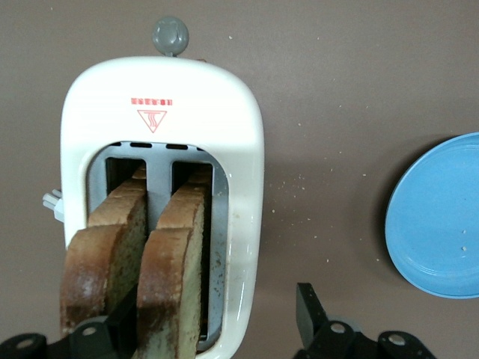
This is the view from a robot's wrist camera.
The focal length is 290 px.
How far is the blue plate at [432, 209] from my fingertips?
A: 620 millimetres
B: 299 millimetres
-> B
